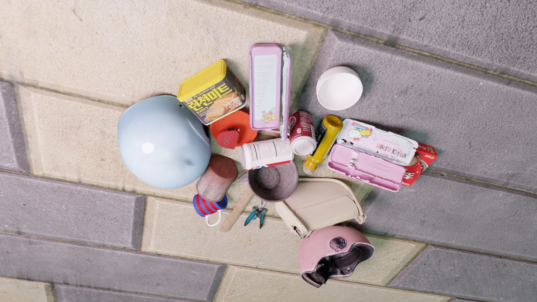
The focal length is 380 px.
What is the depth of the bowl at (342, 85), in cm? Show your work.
Edge pixels: (315, 88), (362, 88)
Physical size ≈ 11.0 cm
Apparent size = 362 - 315 = 47 px
Depth = focal length × physical size / apparent size = 380 × 11.0 / 47 = 88.9 cm
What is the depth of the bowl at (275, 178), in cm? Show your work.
Edge pixels: (249, 187), (298, 176)
Physical size ≈ 14.1 cm
Apparent size = √((298 - 249)² + (187 - 176)²) = 50 px
Depth = focal length × physical size / apparent size = 380 × 14.1 / 50 = 107.2 cm
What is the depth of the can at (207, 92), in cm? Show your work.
Edge pixels: (186, 106), (237, 78)
Physical size ≈ 13.7 cm
Apparent size = √((237 - 186)² + (106 - 78)²) = 58 px
Depth = focal length × physical size / apparent size = 380 × 13.7 / 58 = 89.8 cm
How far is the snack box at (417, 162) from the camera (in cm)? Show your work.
Edge pixels: (430, 145), (405, 185)
Physical size ≈ 13.3 cm
Apparent size = √((430 - 405)² + (185 - 145)²) = 47 px
Depth = focal length × physical size / apparent size = 380 × 13.3 / 47 = 107.5 cm
